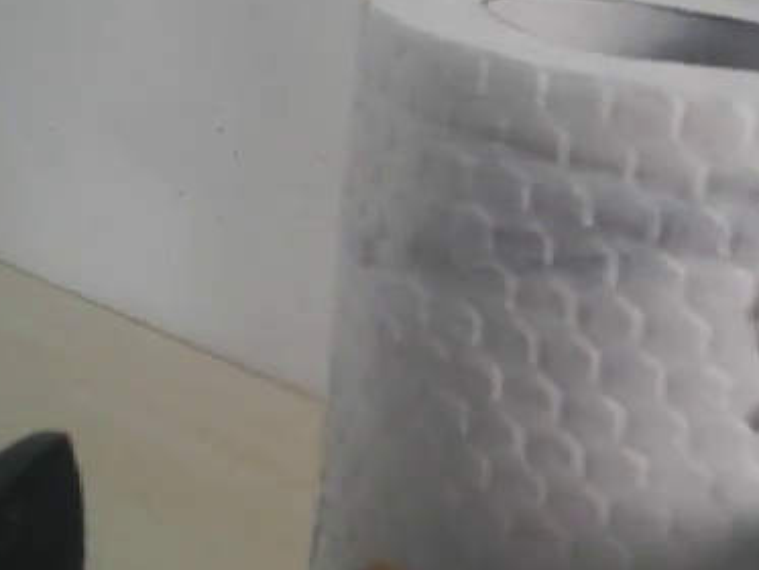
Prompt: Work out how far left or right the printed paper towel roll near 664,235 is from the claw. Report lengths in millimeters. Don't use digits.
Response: Right seventeen millimetres.

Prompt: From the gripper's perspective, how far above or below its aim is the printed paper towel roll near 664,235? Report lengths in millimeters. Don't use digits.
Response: Up thirty-eight millimetres.

